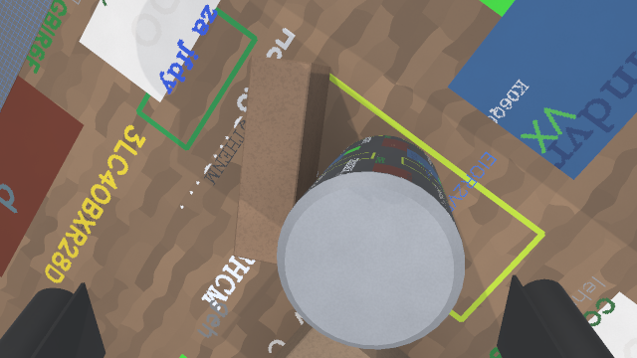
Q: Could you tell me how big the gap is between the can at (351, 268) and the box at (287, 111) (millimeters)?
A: 7 millimetres.
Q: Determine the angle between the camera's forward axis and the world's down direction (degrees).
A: 16 degrees.
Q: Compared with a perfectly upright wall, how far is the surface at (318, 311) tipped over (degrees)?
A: 90 degrees.
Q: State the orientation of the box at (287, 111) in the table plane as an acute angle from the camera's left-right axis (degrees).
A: 83 degrees.
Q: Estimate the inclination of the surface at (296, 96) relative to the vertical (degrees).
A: 90 degrees.
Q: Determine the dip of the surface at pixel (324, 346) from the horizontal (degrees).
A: 0 degrees.
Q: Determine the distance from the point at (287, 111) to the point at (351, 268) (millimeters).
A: 89 millimetres.
